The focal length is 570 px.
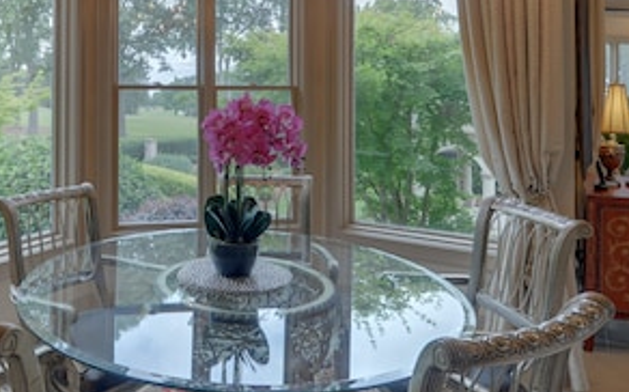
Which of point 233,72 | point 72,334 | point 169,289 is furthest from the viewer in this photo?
point 233,72

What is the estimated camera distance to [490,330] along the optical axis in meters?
2.29

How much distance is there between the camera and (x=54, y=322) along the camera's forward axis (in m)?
1.60

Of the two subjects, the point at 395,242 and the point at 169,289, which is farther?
the point at 395,242

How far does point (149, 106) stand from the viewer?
10.4ft

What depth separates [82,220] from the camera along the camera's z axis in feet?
7.87

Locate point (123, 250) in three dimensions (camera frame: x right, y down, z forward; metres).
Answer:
(-0.83, 0.24, 2.36)

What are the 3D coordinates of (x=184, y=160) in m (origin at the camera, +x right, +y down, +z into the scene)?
(-0.80, -0.22, 3.32)

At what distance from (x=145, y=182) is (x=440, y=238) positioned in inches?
68.1

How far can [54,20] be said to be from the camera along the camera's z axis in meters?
2.84

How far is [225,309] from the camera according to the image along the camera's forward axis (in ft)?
5.87

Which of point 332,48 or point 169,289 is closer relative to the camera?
point 169,289

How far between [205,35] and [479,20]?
1459 mm

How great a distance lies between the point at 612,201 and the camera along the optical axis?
359 cm

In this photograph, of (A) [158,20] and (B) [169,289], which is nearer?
(B) [169,289]

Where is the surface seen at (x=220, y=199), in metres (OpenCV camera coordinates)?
(-0.33, 0.01, 1.93)

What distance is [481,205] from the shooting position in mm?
2378

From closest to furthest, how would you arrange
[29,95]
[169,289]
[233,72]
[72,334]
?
[72,334] < [169,289] < [29,95] < [233,72]

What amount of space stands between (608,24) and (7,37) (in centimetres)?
908

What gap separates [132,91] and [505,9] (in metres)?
1.96

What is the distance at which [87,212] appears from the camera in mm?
2418

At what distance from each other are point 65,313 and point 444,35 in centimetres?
263

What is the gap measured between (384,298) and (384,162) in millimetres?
1709
